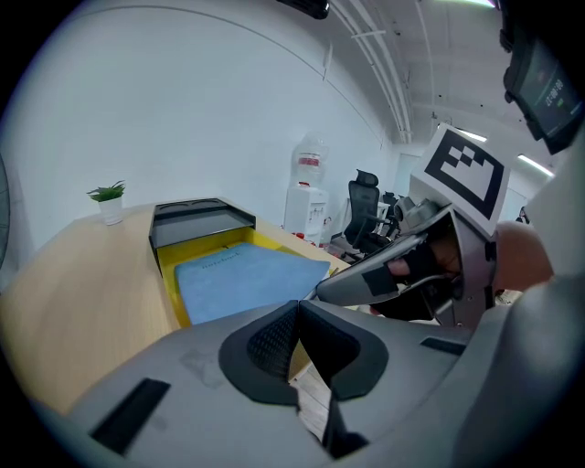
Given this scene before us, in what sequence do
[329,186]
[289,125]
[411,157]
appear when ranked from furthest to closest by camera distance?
[411,157] → [329,186] → [289,125]

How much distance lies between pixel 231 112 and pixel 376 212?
1.655 metres

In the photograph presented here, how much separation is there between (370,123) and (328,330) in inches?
123.37

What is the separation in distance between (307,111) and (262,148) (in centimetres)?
64.4

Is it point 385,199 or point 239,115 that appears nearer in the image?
point 239,115

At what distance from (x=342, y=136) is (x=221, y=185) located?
1.629 metres

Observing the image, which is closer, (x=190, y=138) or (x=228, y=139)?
(x=190, y=138)

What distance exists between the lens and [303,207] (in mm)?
1168

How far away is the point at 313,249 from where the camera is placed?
0.354 m

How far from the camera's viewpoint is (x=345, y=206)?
7.326 ft

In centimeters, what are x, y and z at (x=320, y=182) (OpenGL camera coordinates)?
(22.7, 46.9, -120.5)

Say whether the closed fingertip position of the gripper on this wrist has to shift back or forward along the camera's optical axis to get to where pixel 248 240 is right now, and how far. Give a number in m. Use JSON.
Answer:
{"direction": "forward", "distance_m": 0.203}

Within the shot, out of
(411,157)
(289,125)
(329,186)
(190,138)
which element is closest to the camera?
(190,138)

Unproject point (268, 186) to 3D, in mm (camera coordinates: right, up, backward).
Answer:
(-229, 394, -1115)

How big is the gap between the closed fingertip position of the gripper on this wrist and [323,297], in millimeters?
25

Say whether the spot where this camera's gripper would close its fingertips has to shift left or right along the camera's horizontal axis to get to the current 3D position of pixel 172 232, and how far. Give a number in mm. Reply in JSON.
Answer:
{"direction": "left", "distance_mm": 233}

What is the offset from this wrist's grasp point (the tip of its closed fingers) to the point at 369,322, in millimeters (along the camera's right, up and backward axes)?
(32, 6, 48)

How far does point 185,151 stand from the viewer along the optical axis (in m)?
0.608

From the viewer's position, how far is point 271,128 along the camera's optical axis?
923mm

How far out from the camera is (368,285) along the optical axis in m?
0.092

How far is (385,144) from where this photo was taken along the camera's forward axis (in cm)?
278.2

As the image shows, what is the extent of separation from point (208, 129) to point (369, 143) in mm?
2676

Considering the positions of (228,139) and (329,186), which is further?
(329,186)

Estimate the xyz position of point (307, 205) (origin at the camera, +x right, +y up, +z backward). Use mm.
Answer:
(101, 239, -1136)

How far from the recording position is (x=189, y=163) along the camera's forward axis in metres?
0.655

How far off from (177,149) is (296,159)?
2.989 ft

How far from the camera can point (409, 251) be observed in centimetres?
7.5
